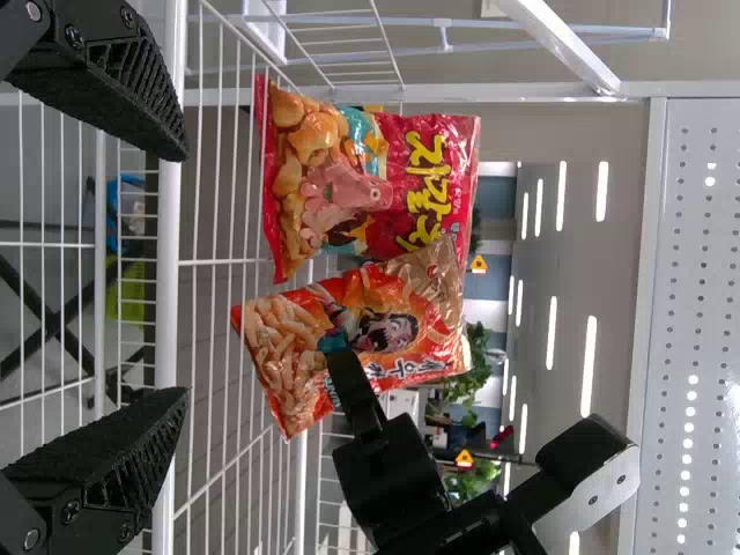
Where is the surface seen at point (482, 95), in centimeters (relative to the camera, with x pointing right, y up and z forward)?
(11.6, 18.2, 46.3)

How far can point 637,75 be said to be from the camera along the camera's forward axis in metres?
1.318

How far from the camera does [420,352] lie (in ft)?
1.425

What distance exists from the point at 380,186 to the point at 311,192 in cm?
5.9

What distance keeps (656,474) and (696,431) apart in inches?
2.29

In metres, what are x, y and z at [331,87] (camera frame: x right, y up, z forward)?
(-0.040, 0.197, 0.481)

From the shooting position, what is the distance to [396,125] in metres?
0.422

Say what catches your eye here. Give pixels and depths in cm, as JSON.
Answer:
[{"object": "orange bag", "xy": [347, 330], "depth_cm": 40.5}]

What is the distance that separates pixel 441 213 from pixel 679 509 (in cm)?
38.1

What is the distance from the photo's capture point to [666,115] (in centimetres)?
43.5

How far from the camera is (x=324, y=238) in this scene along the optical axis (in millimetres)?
399

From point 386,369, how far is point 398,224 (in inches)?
5.35

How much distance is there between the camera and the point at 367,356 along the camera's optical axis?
417 mm

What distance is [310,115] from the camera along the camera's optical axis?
37.5cm

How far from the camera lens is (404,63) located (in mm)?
1462
